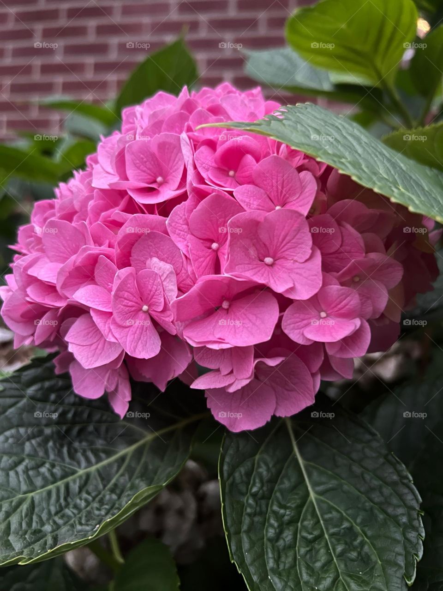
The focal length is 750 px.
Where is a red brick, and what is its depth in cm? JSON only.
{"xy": [122, 28], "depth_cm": 266.3}
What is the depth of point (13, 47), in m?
2.892
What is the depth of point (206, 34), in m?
2.670
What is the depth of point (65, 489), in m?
0.776
